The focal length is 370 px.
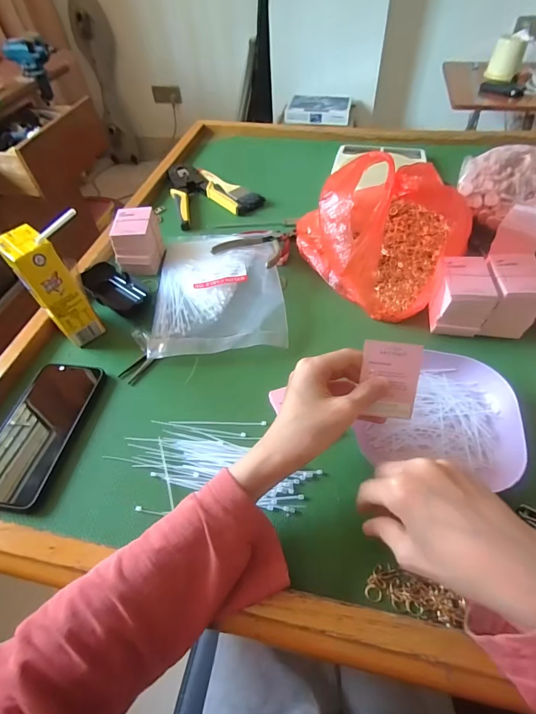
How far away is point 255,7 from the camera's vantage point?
1597 mm

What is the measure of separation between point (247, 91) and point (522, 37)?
111.4 centimetres

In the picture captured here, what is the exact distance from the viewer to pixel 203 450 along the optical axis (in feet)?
1.18

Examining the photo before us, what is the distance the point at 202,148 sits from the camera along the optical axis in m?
0.74

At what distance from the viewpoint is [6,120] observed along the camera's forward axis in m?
1.05

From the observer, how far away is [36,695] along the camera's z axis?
0.21m

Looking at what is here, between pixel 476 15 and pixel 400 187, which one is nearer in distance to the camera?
pixel 400 187

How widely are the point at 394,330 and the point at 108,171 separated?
2.21 metres

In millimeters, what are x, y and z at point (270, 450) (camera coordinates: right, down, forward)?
(2, 67, 268)

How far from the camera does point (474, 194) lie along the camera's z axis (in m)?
0.50

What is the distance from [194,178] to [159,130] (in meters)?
1.69

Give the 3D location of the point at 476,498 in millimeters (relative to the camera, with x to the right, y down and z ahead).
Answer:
(124, 85, 223)

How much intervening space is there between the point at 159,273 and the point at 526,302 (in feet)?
1.46

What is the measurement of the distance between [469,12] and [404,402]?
2.00 metres

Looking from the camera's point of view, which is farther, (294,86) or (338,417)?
(294,86)

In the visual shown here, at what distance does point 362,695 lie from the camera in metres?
0.36

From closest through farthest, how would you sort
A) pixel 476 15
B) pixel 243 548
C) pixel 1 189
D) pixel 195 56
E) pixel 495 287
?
pixel 243 548 < pixel 495 287 < pixel 1 189 < pixel 476 15 < pixel 195 56

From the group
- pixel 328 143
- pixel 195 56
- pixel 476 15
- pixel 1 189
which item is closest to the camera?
pixel 328 143

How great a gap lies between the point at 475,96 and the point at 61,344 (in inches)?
67.62

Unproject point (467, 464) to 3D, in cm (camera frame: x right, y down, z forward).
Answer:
(17.7, 9.5, 32.9)

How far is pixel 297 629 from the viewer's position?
258 millimetres

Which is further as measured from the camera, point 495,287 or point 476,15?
point 476,15

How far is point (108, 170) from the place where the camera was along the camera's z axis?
2100 mm
